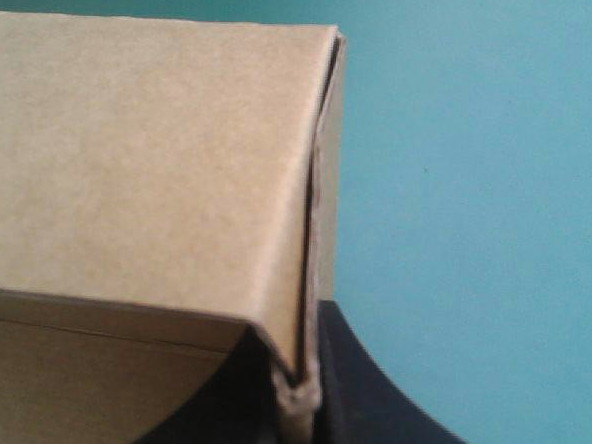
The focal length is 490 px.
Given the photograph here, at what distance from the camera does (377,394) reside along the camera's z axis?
80mm

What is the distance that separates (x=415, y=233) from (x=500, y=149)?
0.09 metres

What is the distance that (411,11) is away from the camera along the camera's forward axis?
0.41 m

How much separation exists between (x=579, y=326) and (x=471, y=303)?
0.226ft

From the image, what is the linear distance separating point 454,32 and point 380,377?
38.0 centimetres

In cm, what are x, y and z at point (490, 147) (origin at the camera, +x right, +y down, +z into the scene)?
(14.4, -5.5, 36.8)

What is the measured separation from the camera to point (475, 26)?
0.40 metres

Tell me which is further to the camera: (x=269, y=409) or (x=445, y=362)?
(x=445, y=362)

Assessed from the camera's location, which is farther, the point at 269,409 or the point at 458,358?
the point at 458,358

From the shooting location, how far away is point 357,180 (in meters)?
0.36

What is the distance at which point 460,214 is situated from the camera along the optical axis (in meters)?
0.35

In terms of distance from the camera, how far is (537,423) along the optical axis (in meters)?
0.31

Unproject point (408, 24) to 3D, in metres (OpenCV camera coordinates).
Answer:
(0.093, -0.163, 0.405)

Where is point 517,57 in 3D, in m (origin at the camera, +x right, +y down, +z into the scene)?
(0.175, -0.130, 0.391)

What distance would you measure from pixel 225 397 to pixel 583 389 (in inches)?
12.41

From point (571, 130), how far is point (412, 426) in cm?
36.6

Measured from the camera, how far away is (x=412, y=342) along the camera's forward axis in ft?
1.07

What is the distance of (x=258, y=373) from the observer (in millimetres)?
86

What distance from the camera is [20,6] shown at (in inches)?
16.77

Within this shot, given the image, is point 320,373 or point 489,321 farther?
point 489,321

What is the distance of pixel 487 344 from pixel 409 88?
197 mm
